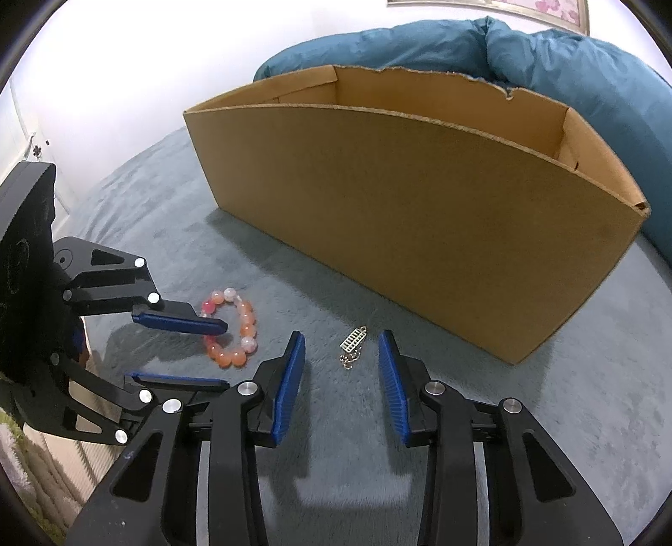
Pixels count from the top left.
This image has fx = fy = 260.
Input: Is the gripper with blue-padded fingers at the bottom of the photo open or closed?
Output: The gripper at the bottom is open.
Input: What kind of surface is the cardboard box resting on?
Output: On a soft grey fabric surface
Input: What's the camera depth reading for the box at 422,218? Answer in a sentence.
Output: The depth is 0.09 m.
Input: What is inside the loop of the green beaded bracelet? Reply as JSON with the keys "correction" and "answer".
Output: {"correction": "The beaded bracelet is pink and orange, not green.", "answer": "Only the grey fabric surface shows inside the loop."}
